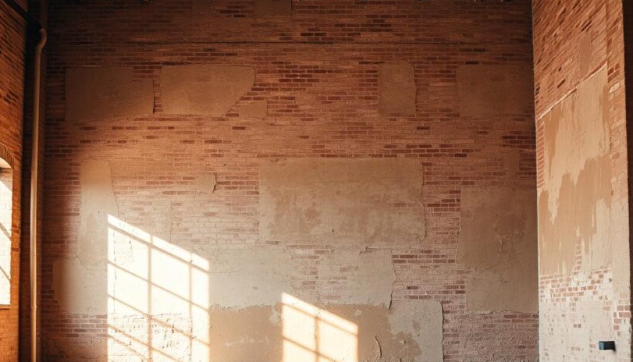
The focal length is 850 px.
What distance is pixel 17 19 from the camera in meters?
12.2

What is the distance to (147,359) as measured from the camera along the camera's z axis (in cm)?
1234

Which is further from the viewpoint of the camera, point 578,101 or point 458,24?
point 458,24

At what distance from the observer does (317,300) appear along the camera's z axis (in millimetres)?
12535

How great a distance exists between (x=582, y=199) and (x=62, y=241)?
24.2ft

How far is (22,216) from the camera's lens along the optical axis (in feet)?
40.1

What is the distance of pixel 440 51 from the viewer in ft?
43.0

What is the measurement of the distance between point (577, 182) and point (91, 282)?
697cm

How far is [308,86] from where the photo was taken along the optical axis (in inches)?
510

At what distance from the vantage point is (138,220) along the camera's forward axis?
41.4 ft

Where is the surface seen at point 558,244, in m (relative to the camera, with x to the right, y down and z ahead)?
(3.34, 0.88, 11.89)

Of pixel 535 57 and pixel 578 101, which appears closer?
pixel 578 101

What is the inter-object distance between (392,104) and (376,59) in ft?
2.40

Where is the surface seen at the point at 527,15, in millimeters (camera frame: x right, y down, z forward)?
(3243, -2552, 13293)

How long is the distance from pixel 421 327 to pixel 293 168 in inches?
118

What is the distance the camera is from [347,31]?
43.0ft

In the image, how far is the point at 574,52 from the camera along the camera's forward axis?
1137cm

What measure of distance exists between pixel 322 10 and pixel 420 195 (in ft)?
10.5

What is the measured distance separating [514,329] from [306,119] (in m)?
4.37

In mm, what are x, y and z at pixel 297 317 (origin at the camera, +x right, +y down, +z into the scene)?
(-275, 1998, 12501)
